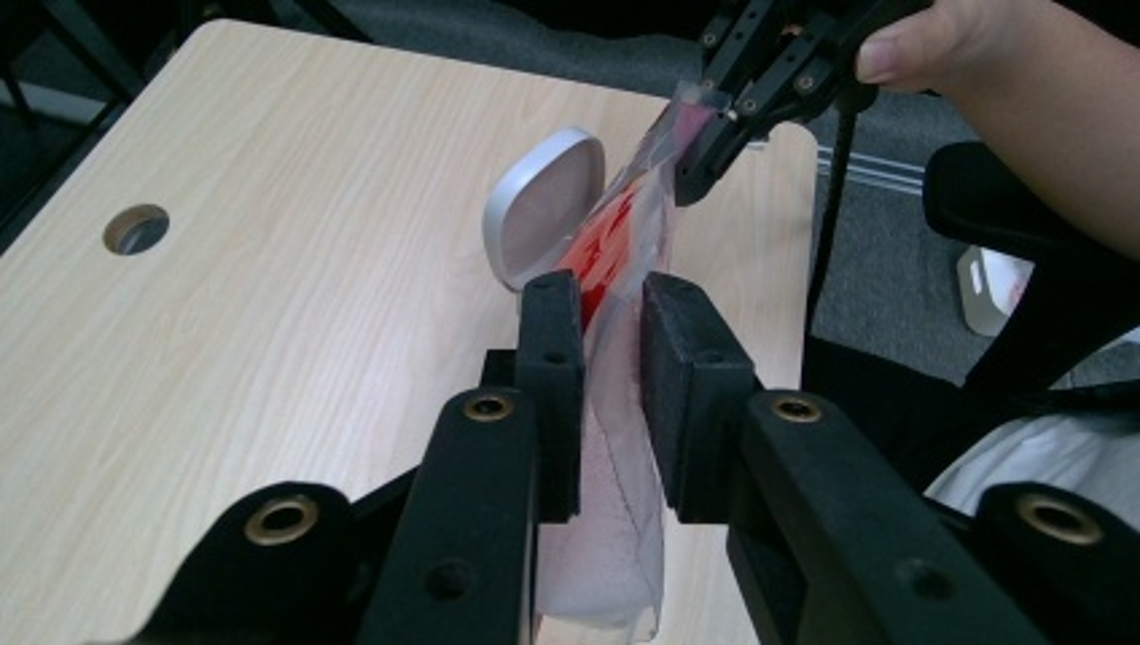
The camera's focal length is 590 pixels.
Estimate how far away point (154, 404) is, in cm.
38.7
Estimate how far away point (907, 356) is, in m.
1.065
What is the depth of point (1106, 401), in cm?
40.1
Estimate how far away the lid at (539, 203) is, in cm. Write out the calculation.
Physical size ≈ 7.4 cm
Opposite edges: (495, 270), (586, 133)
Size in the image = √((586 - 495)² + (270 - 133)²) = 164 px
Depth = focal length · physical size / size in the image = 590 · 7.4 / 164 = 26.6 cm
